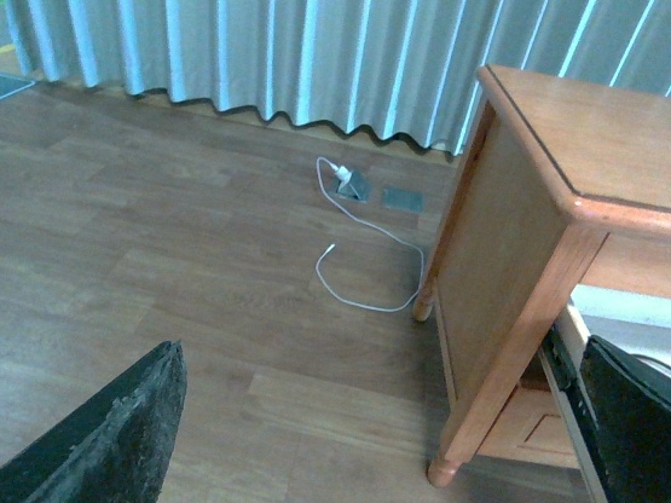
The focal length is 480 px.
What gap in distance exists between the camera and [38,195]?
1.177 m

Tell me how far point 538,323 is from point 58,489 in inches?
19.45

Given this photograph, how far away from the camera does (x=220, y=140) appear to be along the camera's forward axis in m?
1.572

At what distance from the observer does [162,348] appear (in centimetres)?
9.0

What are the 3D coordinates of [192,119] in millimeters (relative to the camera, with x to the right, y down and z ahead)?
(-494, -458, 1672)

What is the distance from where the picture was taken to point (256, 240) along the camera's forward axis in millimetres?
1172

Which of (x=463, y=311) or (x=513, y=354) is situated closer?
(x=513, y=354)

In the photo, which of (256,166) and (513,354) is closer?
(513,354)

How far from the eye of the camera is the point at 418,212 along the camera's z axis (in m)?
1.407

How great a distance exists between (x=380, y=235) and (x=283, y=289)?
352mm

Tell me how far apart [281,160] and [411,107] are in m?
0.509

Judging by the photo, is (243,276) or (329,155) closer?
(243,276)

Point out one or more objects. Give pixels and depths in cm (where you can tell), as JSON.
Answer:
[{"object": "grey floor socket", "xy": [356, 185], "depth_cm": 145.1}, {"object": "white cable", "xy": [383, 308]}, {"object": "cabinet", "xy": [513, 243], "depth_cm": 54.0}]

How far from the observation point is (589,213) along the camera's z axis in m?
0.395

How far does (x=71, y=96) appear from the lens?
166.5 cm

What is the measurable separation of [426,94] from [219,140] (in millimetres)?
704

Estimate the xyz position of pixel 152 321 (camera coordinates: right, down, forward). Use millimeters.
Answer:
(-348, 133, 911)

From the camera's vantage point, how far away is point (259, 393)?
816 mm
